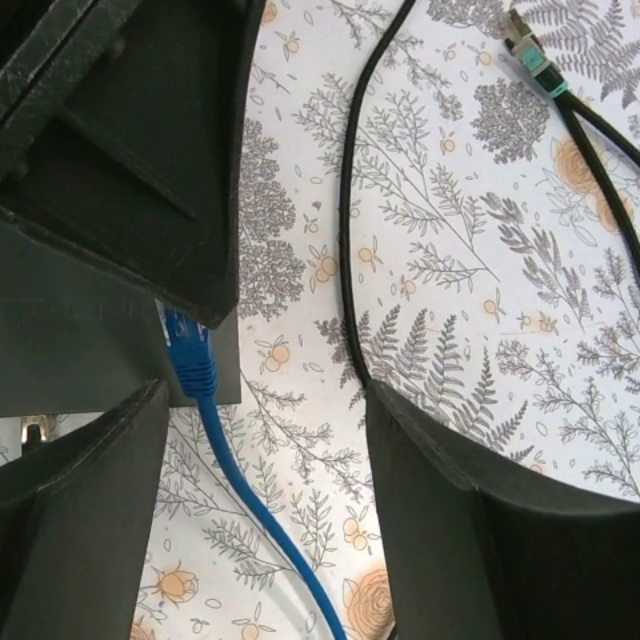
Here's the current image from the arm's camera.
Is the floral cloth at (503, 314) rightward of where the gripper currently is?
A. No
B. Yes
B
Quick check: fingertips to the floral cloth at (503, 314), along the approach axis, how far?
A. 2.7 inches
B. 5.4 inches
B
